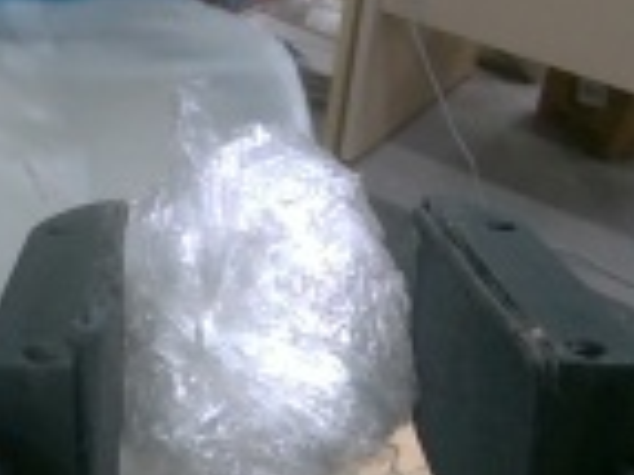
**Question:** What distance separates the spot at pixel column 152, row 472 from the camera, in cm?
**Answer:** 8.9 cm

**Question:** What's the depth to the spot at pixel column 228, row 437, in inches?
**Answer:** 3.5 in

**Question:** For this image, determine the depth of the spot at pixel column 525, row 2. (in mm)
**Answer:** 1542 mm

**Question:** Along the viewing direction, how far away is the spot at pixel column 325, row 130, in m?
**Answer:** 1.821 m

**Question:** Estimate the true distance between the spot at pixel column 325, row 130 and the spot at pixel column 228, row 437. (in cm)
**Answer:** 174.5 cm

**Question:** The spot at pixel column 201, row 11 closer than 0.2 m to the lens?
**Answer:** no

